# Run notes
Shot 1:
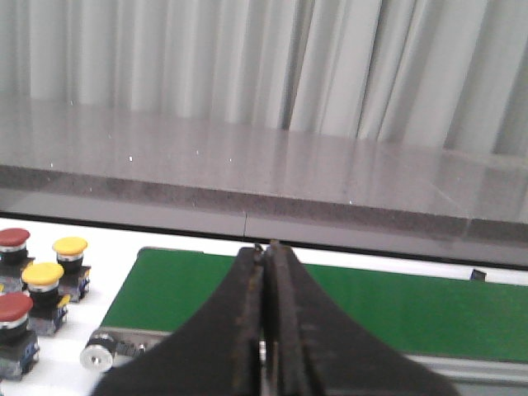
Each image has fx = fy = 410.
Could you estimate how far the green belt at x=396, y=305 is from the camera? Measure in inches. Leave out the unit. 17.9
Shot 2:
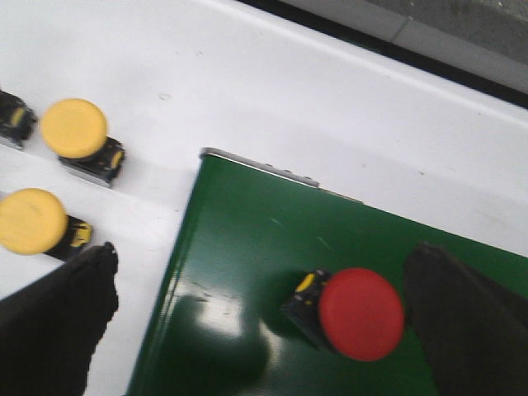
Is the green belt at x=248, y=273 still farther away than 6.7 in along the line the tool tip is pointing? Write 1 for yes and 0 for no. 0
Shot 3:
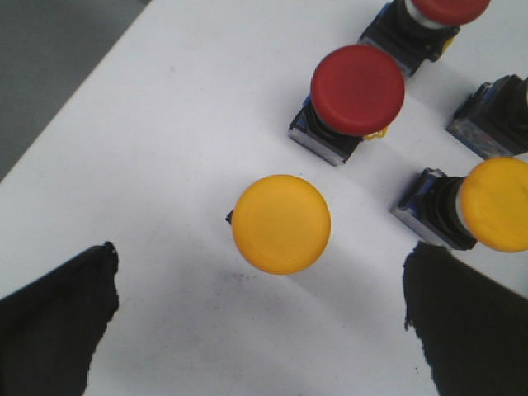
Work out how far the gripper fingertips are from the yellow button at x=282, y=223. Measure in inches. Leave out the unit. 1.6
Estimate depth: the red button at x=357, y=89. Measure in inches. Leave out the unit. 6.4
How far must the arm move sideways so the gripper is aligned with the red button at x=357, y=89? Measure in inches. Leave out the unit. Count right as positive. 1.5
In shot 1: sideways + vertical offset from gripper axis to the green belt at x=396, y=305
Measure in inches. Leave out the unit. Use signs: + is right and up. 5.9, -8.6
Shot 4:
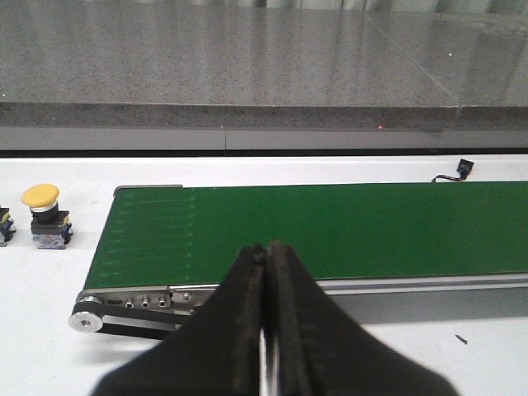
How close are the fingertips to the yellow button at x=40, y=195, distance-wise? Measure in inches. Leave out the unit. 16.8
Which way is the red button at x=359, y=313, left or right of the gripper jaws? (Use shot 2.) right
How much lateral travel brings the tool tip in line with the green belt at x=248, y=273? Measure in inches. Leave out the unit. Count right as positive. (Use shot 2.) -0.3
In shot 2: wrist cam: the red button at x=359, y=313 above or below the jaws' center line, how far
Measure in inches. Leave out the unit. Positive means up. -1.6
